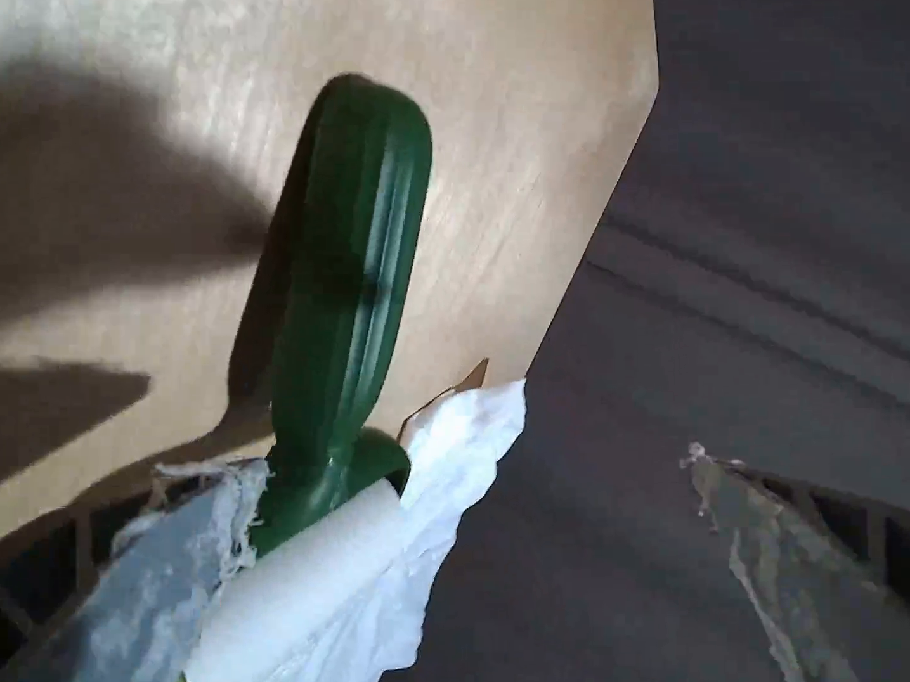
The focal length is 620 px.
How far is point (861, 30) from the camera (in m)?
0.952
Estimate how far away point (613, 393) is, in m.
1.070
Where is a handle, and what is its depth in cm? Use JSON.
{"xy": [360, 281], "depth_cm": 14.1}
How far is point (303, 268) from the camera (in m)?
0.143
